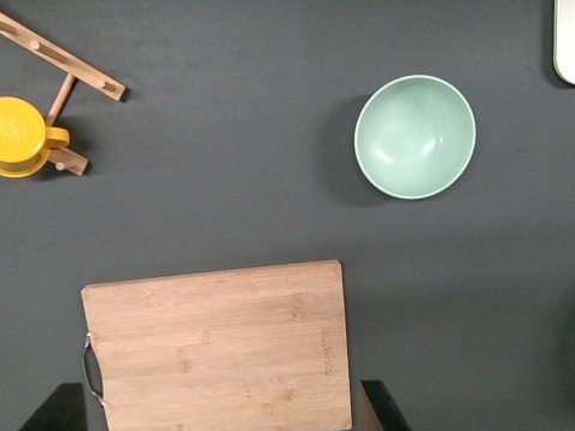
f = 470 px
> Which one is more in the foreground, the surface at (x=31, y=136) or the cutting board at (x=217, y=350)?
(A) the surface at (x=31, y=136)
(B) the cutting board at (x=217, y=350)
(A) the surface at (x=31, y=136)
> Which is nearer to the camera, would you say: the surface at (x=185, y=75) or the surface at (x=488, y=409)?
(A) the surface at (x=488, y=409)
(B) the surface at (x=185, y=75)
(B) the surface at (x=185, y=75)
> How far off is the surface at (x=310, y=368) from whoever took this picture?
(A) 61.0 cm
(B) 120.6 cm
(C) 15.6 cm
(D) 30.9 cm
(A) 61.0 cm
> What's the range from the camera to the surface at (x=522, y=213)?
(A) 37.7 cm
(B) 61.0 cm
(B) 61.0 cm
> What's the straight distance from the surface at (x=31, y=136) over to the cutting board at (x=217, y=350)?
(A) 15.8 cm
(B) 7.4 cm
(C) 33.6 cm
(C) 33.6 cm
